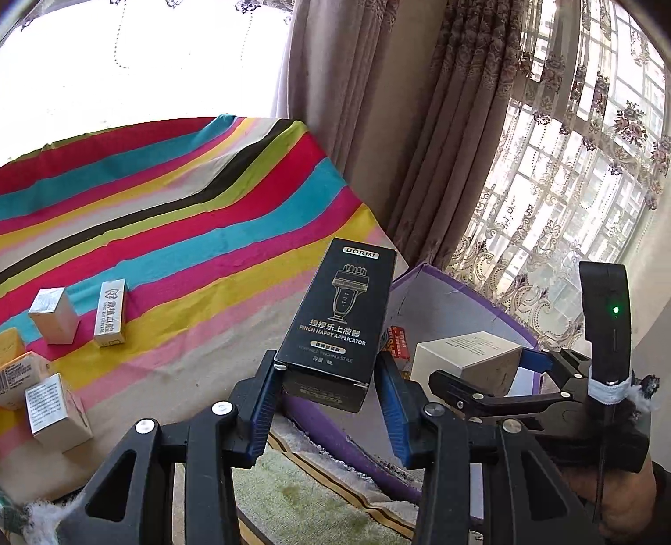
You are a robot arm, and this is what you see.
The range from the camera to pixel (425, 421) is 7 centimeters.
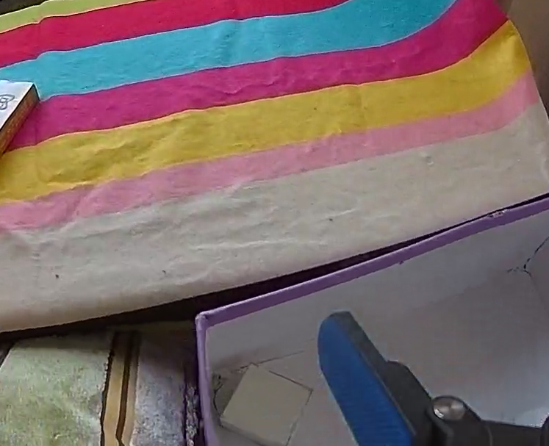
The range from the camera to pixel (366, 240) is 24 centimeters.
